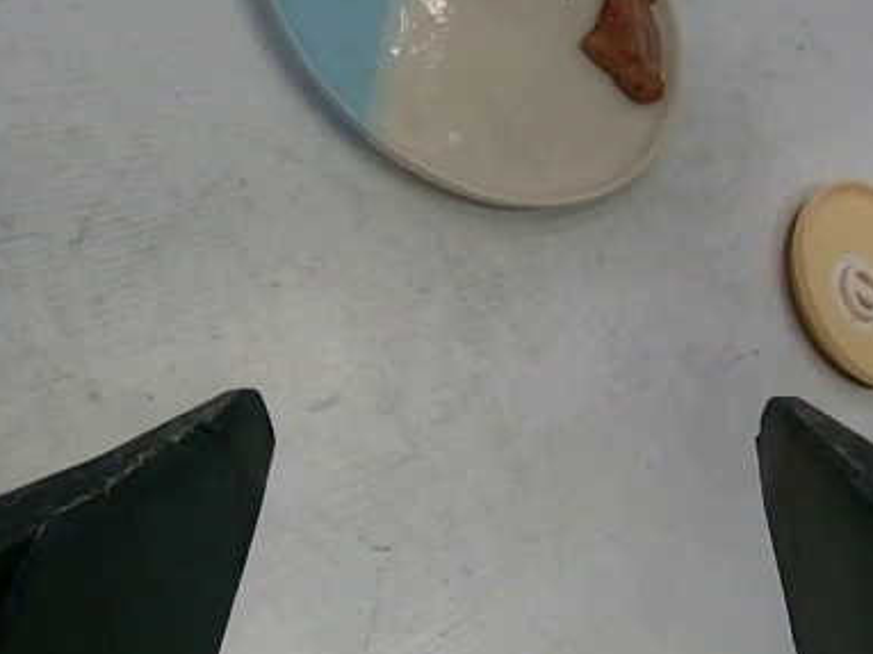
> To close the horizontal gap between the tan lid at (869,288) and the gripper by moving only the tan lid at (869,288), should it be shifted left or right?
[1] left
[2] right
1
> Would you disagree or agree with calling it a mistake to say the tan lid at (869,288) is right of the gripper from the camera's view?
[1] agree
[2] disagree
2
